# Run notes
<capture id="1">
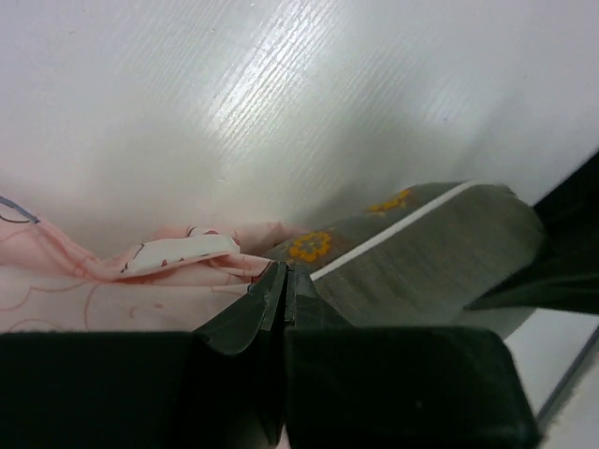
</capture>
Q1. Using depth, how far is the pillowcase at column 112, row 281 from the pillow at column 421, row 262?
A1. 14.6 cm.

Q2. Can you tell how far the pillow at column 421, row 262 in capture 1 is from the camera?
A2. 15.4 cm.

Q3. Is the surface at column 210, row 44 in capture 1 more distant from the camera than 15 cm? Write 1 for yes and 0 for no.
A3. 1

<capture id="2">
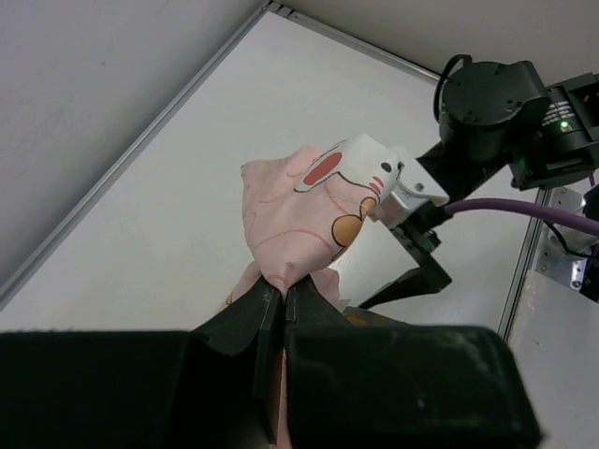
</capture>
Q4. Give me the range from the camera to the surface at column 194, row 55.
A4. 77.0 cm.

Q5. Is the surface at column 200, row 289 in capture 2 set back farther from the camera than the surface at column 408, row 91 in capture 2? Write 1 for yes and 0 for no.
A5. 0

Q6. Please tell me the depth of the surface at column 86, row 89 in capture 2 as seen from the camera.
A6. 58.3 cm.

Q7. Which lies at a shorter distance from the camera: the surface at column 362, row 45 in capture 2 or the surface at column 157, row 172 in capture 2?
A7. The surface at column 157, row 172 in capture 2.

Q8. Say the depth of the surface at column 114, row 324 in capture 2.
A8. 56.7 cm.

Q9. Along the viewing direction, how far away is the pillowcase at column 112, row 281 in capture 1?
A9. 17.9 cm.

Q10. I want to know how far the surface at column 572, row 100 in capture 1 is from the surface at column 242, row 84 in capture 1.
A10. 26.5 cm.

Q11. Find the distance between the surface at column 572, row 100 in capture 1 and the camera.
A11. 29.3 cm.

